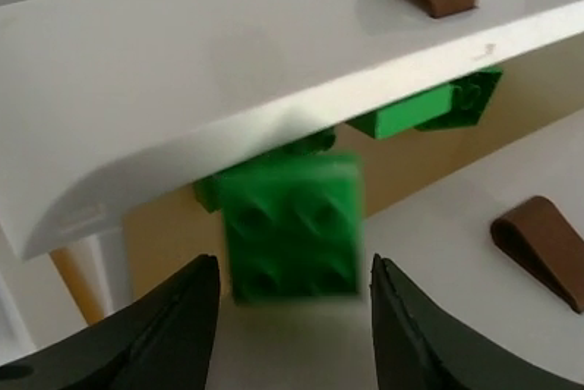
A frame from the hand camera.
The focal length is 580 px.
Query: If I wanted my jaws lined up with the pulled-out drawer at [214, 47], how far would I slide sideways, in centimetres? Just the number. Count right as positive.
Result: -1.9
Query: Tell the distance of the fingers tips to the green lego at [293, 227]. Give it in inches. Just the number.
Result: 0.5
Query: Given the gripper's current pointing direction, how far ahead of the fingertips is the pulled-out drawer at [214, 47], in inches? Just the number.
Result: 1.5
